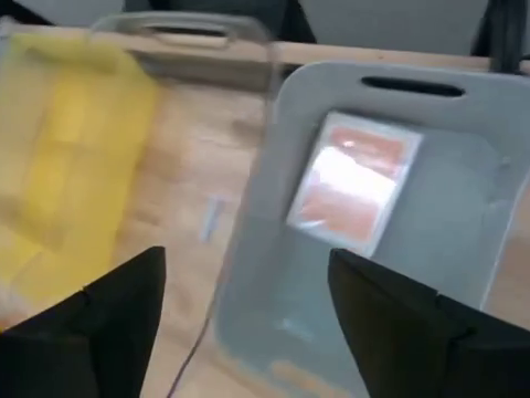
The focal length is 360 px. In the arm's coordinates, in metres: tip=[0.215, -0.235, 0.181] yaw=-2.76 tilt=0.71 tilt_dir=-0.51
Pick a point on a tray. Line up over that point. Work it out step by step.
Tray: pixel (452, 199)
Going straight down, the gripper lands at: (345, 262)
Error right in the picture ≈ 0.072 m
Error up in the picture ≈ 0.041 m
Picture right, in the arm's axes = (cos(yaw), sin(yaw)) = (cos(-2.76), sin(-2.76)) = (-0.928, -0.372)
Picture up, in the arm's axes = (-sin(yaw), cos(yaw)) = (0.372, -0.928)
Move = error right · picture right + error up · picture up = 0.072 · (-0.928, -0.372) + 0.041 · (0.372, -0.928) = (-0.052, -0.065) m
Goal = tip + move = (0.215, -0.235) + (-0.052, -0.065) = (0.163, -0.300) m
Length of the move = √((-0.052)² + (-0.065)²) = 0.083 m
Lined up before the move (within 0.02 m)? 0.083 ≥ 0.02, so no
